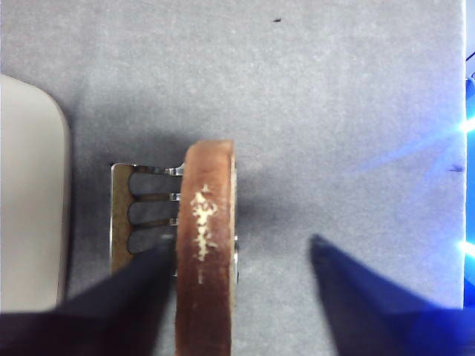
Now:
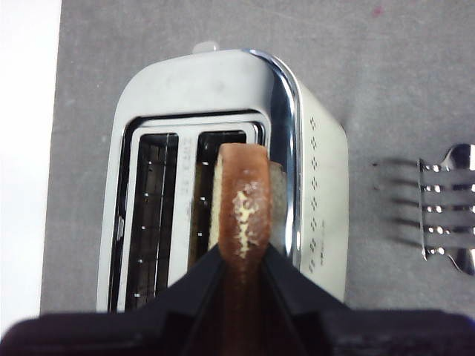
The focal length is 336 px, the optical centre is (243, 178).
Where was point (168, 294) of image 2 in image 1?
on the gripper
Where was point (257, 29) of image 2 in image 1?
out of view
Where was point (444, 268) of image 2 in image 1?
hidden
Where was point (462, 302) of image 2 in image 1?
hidden
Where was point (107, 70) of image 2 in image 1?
out of view
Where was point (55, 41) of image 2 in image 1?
out of view
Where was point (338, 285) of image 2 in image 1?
hidden
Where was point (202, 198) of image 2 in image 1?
out of view
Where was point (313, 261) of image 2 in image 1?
out of view
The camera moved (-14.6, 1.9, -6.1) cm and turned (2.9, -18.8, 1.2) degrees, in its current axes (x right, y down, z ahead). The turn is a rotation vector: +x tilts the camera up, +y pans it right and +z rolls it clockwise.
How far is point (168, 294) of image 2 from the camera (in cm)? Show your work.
Same point in image 1: it moves with the camera, so can't triangulate
Estimated depth ~ 8.7 cm
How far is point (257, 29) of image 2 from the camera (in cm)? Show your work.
Same point in image 1: out of view, so can't triangulate
Estimated depth ~ 42.0 cm
